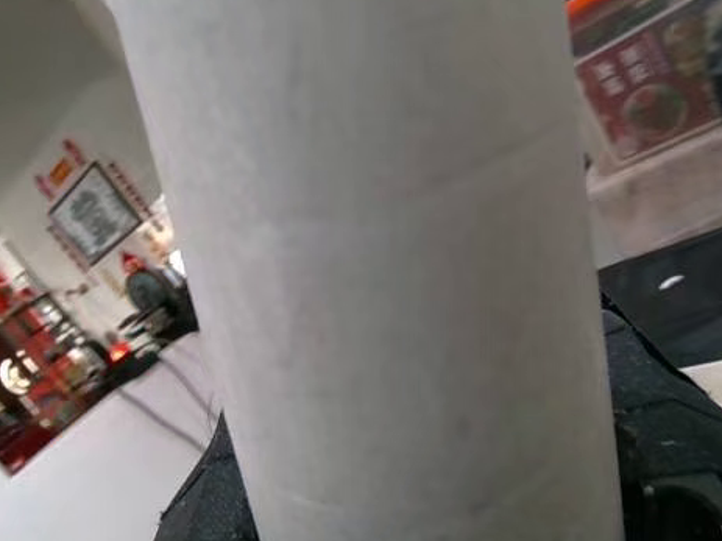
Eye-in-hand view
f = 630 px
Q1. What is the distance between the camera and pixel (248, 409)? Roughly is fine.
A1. It's roughly 0.06 m from the lens.

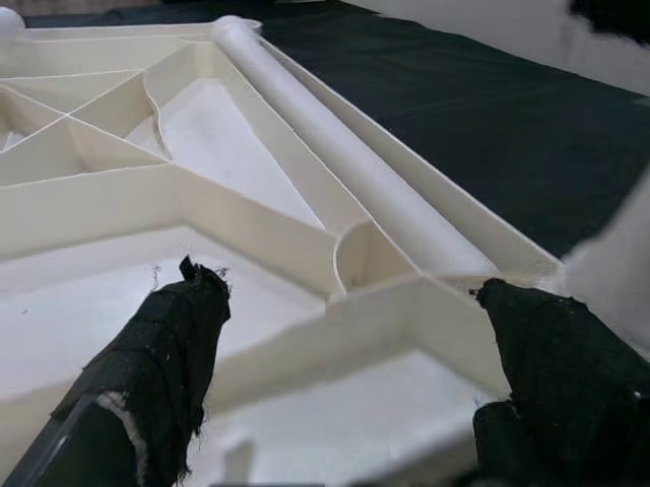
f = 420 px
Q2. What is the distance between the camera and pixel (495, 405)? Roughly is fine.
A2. It's roughly 0.10 m from the lens.

